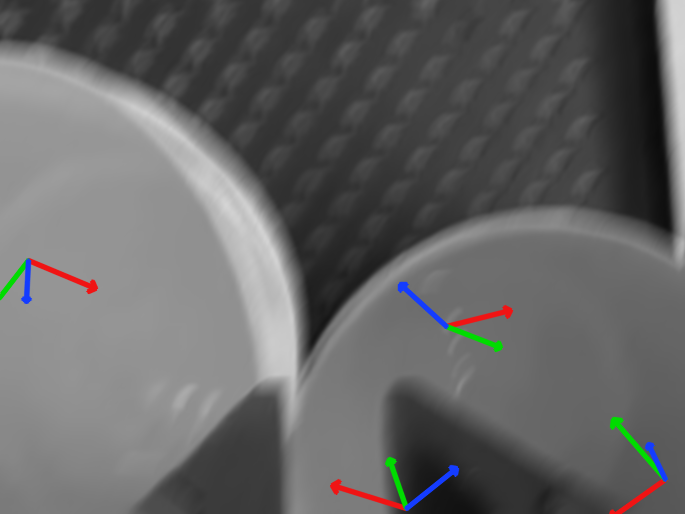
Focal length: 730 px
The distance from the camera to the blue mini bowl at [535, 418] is 9 inches.
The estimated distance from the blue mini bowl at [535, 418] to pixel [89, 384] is 5 inches.
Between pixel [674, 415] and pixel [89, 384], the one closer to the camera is pixel [89, 384].
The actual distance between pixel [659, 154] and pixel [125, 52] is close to 6 inches.
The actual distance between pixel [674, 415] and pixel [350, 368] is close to 4 inches.
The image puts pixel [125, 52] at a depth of 8 inches.
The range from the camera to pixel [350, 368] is 8 inches.
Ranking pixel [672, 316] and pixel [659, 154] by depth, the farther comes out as pixel [659, 154].
